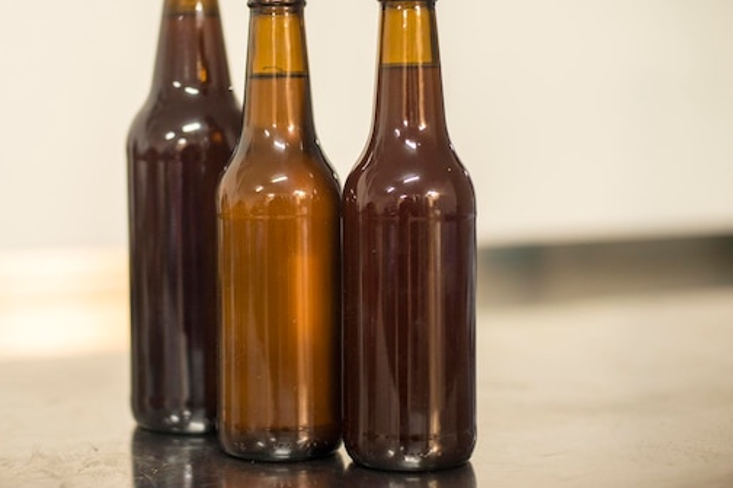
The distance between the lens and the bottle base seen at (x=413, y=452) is 956 millimeters.
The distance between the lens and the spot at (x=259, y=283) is 970 millimeters.
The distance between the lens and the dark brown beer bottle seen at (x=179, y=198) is 1040 millimeters.
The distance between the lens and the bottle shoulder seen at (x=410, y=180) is 941 millimeters.
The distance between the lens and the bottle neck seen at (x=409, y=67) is 957 millimeters.
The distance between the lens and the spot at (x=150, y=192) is 1047 millimeters.
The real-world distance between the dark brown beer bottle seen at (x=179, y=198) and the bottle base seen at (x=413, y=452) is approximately 185 millimeters.
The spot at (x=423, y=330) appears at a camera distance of 951 millimeters.
